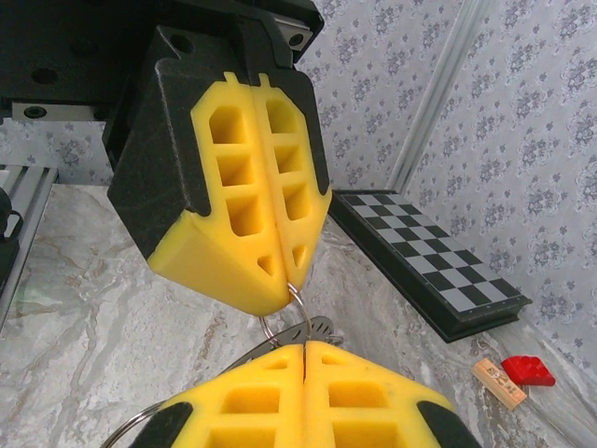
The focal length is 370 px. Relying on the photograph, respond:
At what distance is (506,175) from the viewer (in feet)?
2.200

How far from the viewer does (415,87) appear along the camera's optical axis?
789 millimetres

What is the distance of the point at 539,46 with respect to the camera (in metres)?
0.619

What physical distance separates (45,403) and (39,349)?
0.060 m

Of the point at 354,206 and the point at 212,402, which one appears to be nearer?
the point at 212,402

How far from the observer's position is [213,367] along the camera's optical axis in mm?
382

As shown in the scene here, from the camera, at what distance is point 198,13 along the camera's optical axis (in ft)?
0.324

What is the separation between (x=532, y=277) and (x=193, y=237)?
68.9 cm

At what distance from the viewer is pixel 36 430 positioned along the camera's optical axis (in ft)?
0.963

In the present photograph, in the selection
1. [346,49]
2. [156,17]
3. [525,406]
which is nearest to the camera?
[156,17]

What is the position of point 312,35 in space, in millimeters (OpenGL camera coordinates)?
(5, 75, -144)

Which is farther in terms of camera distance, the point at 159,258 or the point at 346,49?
the point at 346,49

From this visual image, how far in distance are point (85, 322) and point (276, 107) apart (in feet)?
1.254

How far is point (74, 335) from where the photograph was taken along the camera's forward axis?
1.220ft

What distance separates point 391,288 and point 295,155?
502 mm

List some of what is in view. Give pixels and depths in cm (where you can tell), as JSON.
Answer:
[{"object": "chessboard", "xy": [429, 271], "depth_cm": 57.2}, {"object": "keyring", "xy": [300, 306]}, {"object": "grey key blade", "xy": [322, 329]}]

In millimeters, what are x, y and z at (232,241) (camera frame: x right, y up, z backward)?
(-17, -4, -92)

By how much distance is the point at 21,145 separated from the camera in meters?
0.588
